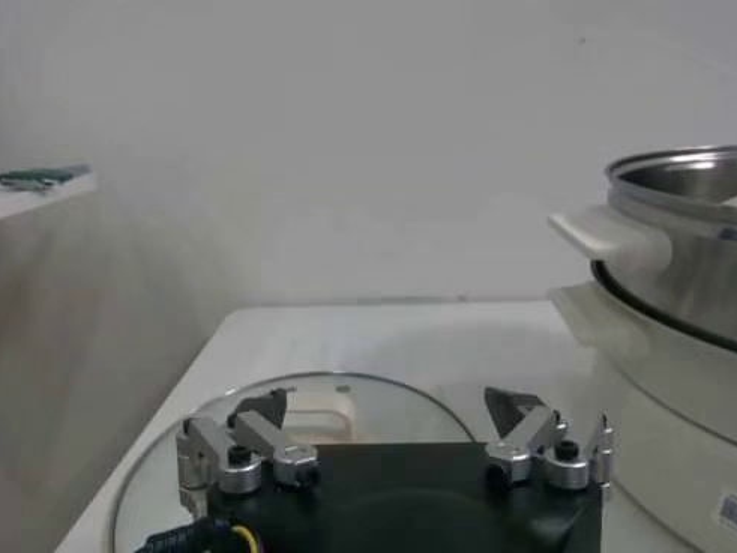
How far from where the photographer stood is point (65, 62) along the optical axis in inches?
23.44

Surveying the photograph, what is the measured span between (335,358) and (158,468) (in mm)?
217

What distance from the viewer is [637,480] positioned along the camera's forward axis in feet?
1.062

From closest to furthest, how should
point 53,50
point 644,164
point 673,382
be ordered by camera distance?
point 673,382
point 644,164
point 53,50

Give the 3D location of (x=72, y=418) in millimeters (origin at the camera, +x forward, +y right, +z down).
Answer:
(786, -480, 230)

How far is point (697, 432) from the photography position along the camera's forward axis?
27.8 cm

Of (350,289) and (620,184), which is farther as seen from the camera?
(350,289)

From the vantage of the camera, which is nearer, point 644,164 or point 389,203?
point 644,164

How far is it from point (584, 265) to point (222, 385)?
48.1cm

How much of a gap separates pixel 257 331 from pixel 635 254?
0.462 meters

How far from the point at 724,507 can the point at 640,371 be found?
0.081 metres

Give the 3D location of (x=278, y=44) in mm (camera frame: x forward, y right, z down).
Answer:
(578, -106, -272)

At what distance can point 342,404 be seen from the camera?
1.170 feet

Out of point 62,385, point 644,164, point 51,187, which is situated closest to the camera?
point 644,164

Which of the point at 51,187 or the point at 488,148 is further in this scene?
the point at 488,148

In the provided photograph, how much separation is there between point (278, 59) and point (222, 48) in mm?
67

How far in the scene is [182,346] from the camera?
28.77 inches

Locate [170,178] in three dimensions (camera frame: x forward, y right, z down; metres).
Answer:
(0.642, -0.260, -0.128)

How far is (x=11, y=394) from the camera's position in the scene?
0.773 metres

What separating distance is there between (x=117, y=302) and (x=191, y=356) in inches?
5.16

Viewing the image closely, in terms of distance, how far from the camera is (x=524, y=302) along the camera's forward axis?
0.665 meters

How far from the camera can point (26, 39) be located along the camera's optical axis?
0.588 meters

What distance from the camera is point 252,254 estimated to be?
0.675 m
